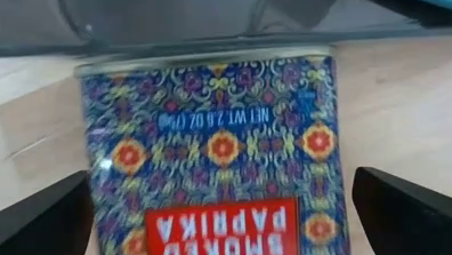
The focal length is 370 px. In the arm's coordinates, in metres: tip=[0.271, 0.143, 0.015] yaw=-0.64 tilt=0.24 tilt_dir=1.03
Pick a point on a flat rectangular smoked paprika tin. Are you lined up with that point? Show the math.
Flat rectangular smoked paprika tin: pixel (218, 209)
Where the gripper would land: (235, 188)
Offset right in the picture ≈ -0.005 m
Offset up in the picture ≈ -0.001 m
Picture right, in the arm's axes = (cos(yaw), sin(yaw)) = (cos(-0.64), sin(-0.64)) = (0.802, -0.597)
Picture up, in the arm's axes = (-sin(yaw), cos(yaw)) = (0.597, 0.802)
Move = offset right · picture right + offset up · picture up = -0.005 · (0.802, -0.597) + (-0.001) · (0.597, 0.802) = (-0.005, 0.002) m
Goal = tip + move = (0.271, 0.143) + (-0.005, 0.002) = (0.266, 0.145) m
Length of the move = √((-0.005)² + 0.002²) = 0.005 m
Lined up (within 0.02 m)? 0.005 < 0.02, so yes
